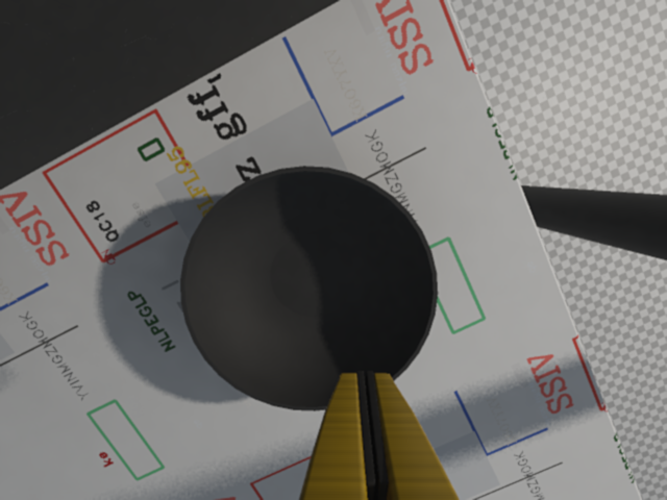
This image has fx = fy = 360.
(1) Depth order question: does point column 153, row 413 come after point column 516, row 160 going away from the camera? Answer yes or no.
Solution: no
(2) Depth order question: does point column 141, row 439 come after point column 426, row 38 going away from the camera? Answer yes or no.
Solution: yes
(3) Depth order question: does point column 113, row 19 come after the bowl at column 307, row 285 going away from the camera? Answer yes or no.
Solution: no
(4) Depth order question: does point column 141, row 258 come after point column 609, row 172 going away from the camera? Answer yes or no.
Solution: no
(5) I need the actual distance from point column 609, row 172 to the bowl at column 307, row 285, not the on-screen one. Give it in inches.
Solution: 49.1 inches
